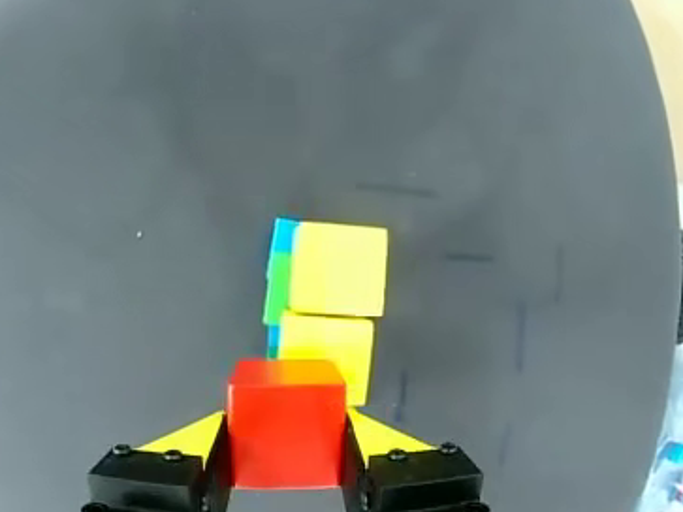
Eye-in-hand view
Operator: Scrolling through this picture from its upper end, which of the red cube at (285, 407) or the yellow cube at (339, 262) do you come across first?
Robot: The yellow cube.
Operator: If you cropped rows off the bottom of the photo one at a time, which of the yellow cube at (339, 262) or the red cube at (285, 407) would disappear first?
Robot: The red cube.
